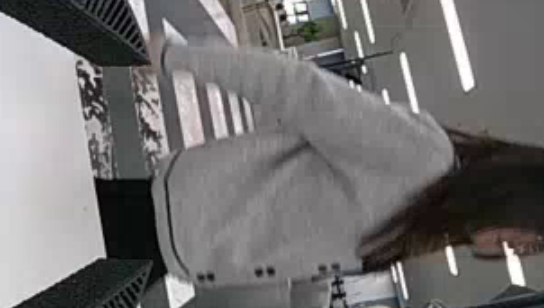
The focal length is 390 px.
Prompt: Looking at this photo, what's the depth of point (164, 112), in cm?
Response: 295.7 cm

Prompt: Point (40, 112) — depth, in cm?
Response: 55.5 cm

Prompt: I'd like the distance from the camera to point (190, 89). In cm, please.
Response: 364.9 cm

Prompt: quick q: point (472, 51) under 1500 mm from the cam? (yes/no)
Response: No

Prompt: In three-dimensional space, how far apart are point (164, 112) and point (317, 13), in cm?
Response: 840.9 cm

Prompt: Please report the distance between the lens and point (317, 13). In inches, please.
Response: 408.3 in

